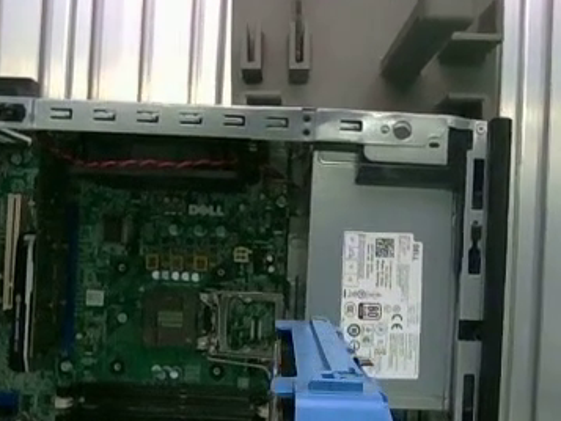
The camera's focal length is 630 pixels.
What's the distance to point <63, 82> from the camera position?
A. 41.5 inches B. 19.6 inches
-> B.
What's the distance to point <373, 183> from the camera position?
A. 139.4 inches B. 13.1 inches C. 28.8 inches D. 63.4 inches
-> B.
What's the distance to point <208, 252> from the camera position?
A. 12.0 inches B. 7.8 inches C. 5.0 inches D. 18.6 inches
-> D.
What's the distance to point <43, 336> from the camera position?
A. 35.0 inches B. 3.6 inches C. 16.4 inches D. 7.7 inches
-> C.
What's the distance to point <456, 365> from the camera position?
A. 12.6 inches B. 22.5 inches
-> A.
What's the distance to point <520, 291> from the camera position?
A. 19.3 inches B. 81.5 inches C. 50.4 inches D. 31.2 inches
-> A.
